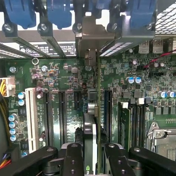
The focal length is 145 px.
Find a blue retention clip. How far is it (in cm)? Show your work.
Location: (57, 13)
Opposite edges: (47, 14), (71, 13)
Size in the image = √((71 - 47)² + (14 - 13)²) = 24 px
True size ≈ 1.2 cm
Distance = focal length × true size / size in the image = 145 × 1.2 / 24 = 7.2 cm
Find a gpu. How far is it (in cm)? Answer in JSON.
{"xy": [90, 128], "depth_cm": 13.4}
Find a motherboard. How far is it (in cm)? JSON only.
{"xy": [68, 77], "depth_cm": 19.4}
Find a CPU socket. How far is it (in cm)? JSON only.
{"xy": [172, 141], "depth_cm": 20.6}
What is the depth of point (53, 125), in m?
0.200
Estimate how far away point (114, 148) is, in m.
0.105
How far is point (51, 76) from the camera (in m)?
0.192
